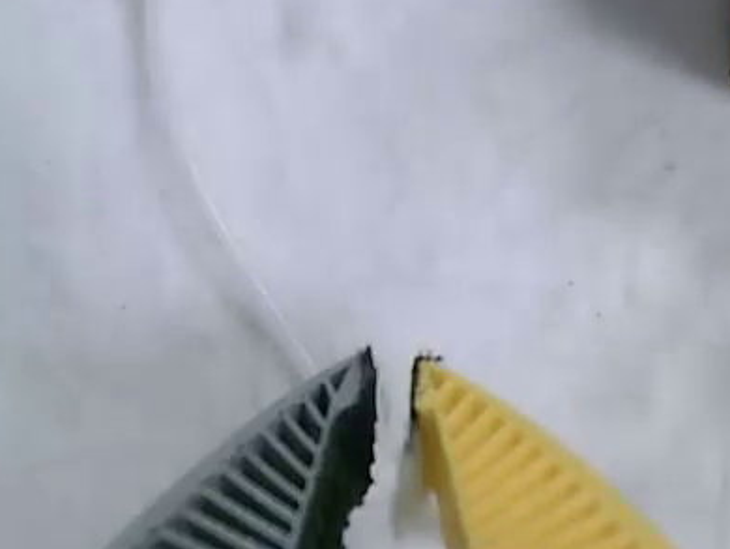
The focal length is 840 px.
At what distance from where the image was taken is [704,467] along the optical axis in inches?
6.04

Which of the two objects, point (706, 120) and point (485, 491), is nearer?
point (485, 491)

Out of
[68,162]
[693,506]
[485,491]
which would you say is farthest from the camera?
[68,162]

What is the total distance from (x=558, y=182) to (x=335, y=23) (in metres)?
0.064

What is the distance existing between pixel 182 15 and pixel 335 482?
0.429 feet

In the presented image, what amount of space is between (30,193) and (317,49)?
71 mm

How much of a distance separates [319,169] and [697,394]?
90 millimetres

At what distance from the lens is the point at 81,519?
172mm

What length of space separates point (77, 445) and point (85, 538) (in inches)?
0.71

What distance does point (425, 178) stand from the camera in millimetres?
179

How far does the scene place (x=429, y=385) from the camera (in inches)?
5.05

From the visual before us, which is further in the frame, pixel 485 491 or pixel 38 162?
pixel 38 162

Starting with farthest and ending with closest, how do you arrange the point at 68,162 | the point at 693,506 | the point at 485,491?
the point at 68,162 > the point at 693,506 > the point at 485,491

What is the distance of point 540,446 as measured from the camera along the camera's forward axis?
111 mm

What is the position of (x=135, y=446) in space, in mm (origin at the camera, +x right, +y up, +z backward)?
(-45, -34, -174)

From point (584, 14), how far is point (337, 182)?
2.62 inches

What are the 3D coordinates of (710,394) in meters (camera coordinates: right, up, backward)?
(0.066, -0.023, -0.157)

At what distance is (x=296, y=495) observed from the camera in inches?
4.05

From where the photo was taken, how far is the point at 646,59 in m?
0.178

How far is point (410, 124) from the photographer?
0.183m

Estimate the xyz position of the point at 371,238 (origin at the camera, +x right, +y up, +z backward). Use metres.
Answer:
(0.001, 0.007, -0.177)

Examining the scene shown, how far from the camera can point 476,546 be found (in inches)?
3.75

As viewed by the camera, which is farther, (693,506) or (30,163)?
(30,163)
